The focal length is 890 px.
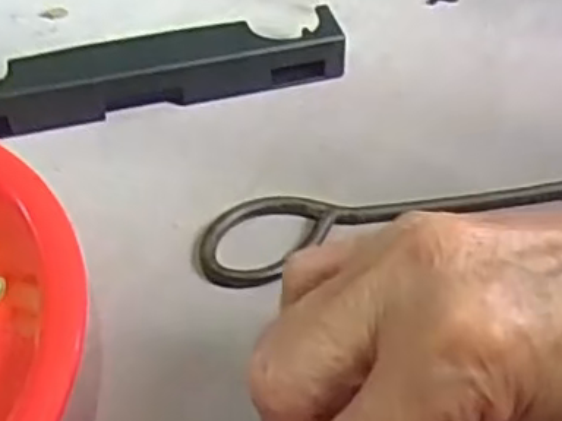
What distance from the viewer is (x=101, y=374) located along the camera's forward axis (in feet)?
1.002

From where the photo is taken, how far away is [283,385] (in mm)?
205

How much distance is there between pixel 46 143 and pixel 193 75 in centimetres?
7.3

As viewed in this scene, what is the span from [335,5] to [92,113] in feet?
0.505

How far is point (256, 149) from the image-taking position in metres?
0.391

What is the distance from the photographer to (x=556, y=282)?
196 millimetres

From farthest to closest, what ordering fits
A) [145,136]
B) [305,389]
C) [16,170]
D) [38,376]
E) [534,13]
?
[534,13] → [145,136] → [16,170] → [38,376] → [305,389]

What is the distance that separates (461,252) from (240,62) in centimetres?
23.6

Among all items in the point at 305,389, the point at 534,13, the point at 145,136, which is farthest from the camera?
the point at 534,13

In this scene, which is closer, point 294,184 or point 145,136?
point 294,184

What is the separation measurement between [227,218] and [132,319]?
0.187ft

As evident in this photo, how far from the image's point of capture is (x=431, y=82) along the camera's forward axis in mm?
435

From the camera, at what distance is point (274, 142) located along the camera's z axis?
0.394 metres

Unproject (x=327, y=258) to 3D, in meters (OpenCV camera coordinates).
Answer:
(0.013, 0.013, 0.242)

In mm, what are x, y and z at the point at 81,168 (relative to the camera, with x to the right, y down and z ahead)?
(-87, -18, 389)

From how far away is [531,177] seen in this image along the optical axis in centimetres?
37.1

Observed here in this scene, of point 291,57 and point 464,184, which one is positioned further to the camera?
point 291,57

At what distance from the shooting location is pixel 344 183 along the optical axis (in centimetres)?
37.5

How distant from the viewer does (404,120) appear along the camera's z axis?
0.417 meters

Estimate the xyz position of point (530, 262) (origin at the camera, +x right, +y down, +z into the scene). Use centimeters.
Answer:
(5.6, 1.2, 20.0)

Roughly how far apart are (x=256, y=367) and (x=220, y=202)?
16.3 centimetres

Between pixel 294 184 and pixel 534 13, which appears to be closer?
pixel 294 184

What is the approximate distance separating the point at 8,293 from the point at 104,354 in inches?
1.86
